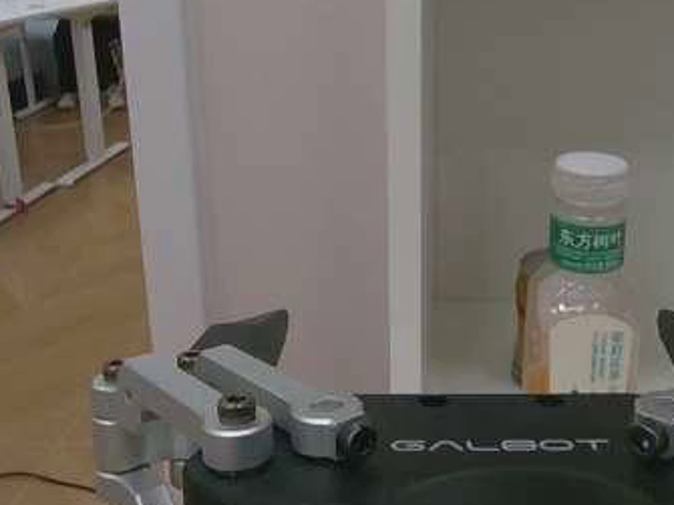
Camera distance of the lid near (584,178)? 41.3 centimetres
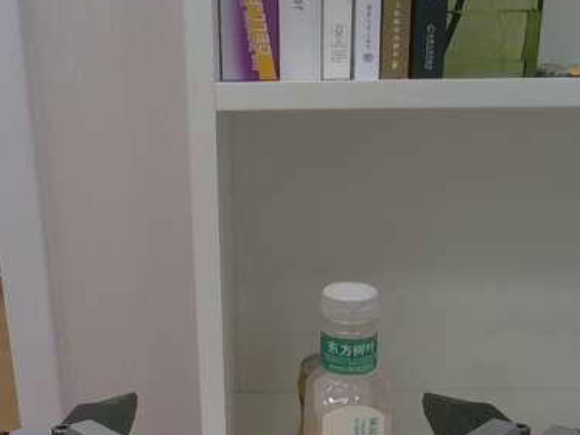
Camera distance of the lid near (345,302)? 42.2 centimetres
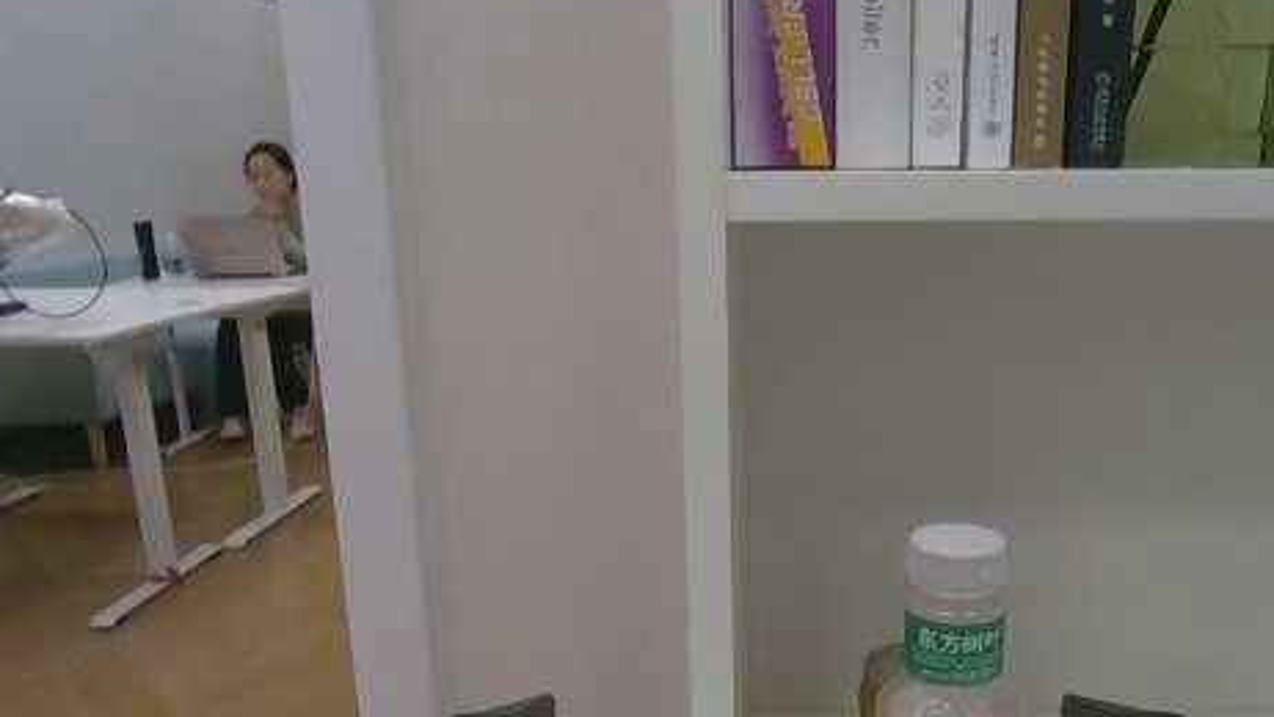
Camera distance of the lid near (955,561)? 42.6 centimetres
